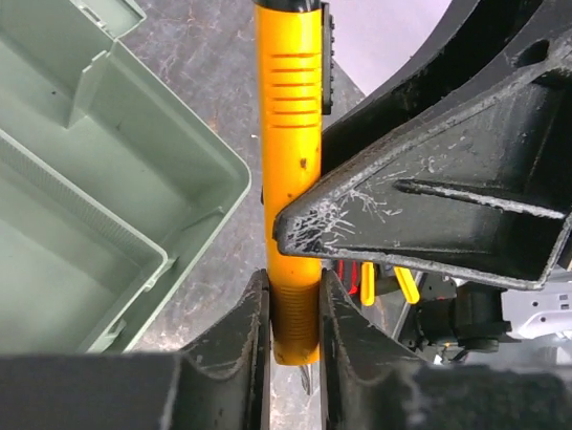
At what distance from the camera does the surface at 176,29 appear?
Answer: 52.1 centimetres
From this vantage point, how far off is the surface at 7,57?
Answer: 40.6 centimetres
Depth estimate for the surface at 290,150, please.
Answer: 11.2 centimetres
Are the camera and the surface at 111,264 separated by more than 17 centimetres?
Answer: yes
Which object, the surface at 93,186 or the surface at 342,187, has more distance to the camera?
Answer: the surface at 93,186
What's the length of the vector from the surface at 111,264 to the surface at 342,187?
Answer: 22.2 centimetres
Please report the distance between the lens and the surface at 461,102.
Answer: 10.4 centimetres
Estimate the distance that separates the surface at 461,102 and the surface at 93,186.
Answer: 39.0 centimetres
